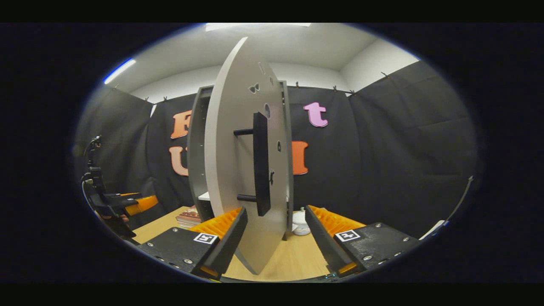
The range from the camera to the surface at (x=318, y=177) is 102.7 centimeters.
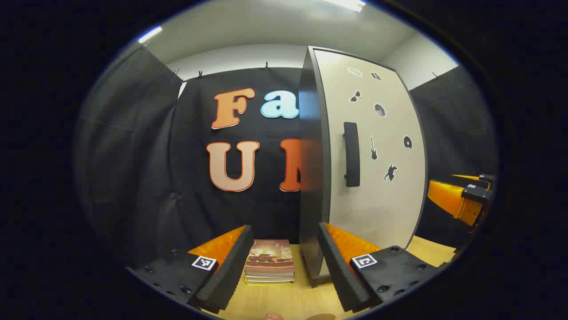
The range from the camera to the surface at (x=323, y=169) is 29.4 centimeters.
